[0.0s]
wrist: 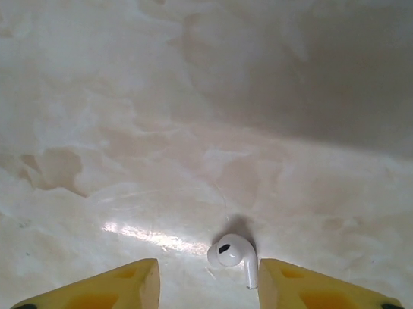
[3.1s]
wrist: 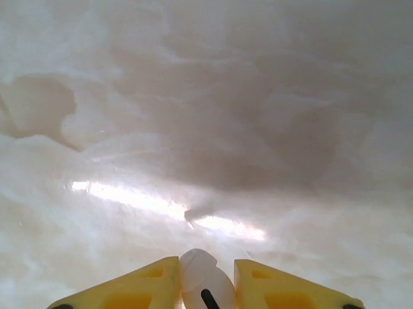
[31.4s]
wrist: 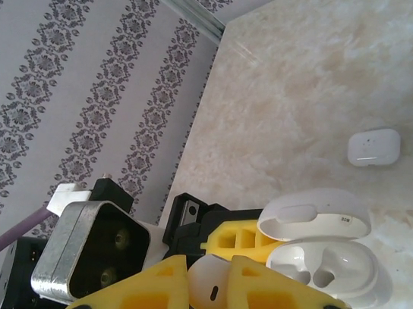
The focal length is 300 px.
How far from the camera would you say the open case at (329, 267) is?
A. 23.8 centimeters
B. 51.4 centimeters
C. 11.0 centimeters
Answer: C.
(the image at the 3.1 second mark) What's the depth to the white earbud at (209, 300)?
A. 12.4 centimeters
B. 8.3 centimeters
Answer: B.
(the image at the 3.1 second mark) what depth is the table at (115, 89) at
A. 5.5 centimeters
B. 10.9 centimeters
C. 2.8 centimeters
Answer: B.
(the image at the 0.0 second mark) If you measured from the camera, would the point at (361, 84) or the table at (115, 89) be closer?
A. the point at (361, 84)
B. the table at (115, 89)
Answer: A.
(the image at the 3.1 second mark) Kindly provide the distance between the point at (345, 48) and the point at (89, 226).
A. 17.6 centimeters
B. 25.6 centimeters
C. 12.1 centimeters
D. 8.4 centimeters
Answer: C.
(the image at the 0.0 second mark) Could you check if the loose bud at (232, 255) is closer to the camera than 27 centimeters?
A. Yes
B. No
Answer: A.
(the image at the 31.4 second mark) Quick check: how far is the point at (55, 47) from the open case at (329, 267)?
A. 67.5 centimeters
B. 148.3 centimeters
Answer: A.
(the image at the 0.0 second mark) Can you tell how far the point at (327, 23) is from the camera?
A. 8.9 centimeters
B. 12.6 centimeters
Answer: B.
